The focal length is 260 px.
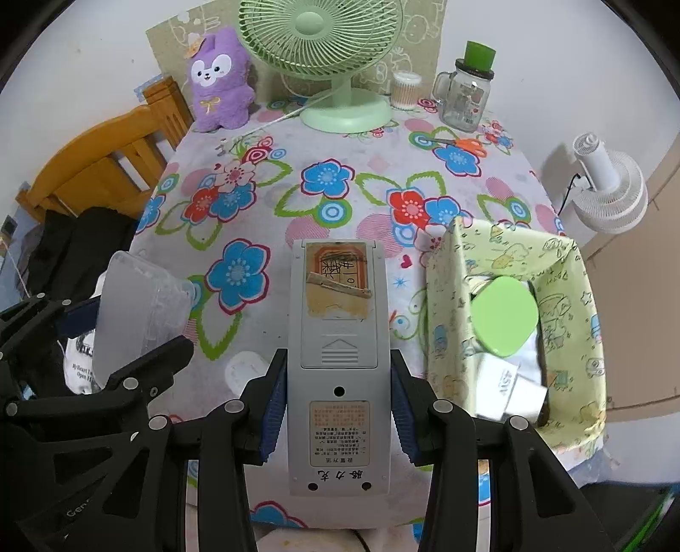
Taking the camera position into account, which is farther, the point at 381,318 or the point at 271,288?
the point at 271,288

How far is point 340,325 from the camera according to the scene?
11.0 cm

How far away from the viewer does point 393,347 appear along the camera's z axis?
0.836 feet

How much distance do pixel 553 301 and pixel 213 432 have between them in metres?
0.309

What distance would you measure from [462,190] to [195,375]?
0.426 meters

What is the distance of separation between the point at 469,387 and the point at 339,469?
0.100 m

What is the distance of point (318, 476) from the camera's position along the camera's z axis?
90 millimetres

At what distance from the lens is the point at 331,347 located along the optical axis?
107mm

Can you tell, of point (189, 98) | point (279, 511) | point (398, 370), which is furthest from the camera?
point (189, 98)

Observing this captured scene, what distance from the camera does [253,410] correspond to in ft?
0.248

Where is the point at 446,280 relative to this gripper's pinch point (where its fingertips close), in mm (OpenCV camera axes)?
(88, -45, 74)

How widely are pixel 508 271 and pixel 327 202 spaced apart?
0.238 metres

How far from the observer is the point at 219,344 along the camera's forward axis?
262 millimetres

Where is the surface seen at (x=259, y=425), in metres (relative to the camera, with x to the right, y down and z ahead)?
(-0.024, 0.041, 0.070)

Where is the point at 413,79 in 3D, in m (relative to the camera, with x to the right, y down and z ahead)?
(0.144, -0.404, 0.363)

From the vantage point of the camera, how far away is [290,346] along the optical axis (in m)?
0.107

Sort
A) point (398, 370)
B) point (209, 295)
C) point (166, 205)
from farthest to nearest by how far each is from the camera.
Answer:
point (166, 205) → point (209, 295) → point (398, 370)

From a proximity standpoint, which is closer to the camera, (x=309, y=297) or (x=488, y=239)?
(x=309, y=297)

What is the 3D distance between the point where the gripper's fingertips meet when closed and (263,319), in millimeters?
164

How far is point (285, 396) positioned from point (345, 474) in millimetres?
43

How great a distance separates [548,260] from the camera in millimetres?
212

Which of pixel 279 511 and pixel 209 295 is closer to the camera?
pixel 279 511

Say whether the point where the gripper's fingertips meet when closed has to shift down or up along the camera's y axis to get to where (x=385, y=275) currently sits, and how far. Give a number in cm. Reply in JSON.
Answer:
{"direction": "up", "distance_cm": 4.3}

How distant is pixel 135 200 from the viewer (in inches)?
25.08

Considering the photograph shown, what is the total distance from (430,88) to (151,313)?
0.640 metres

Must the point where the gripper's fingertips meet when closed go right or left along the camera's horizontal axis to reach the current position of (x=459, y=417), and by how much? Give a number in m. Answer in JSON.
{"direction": "right", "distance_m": 0.037}

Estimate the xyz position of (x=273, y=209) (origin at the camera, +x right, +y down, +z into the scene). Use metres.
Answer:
(-0.085, -0.108, 0.329)
